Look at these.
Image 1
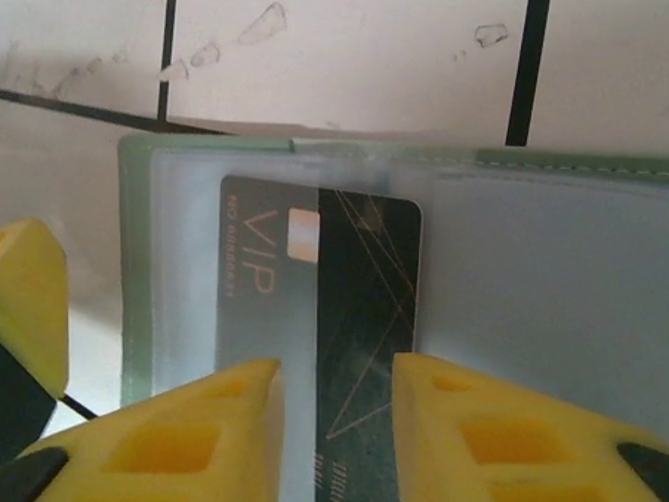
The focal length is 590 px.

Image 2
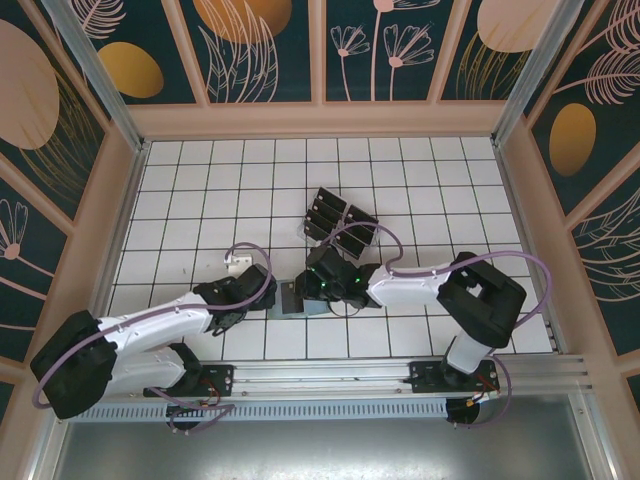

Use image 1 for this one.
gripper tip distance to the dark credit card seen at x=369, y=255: 0.034 meters.
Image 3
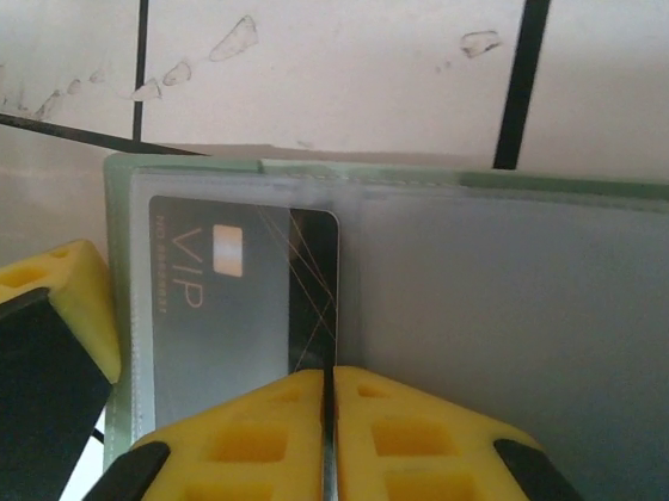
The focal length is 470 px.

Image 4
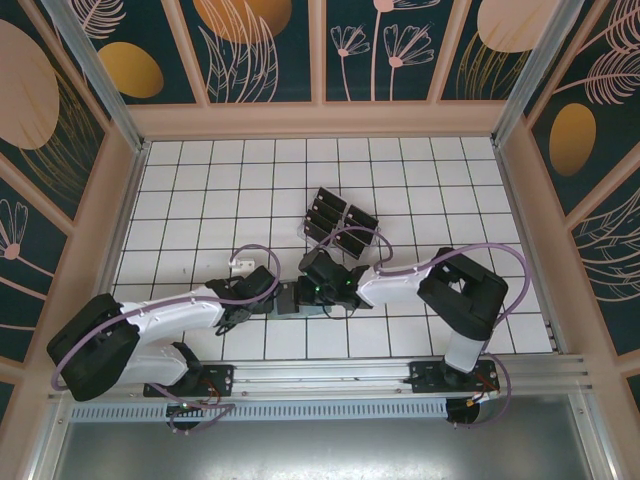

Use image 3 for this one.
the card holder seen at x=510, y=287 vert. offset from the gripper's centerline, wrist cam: 0.027 meters up.
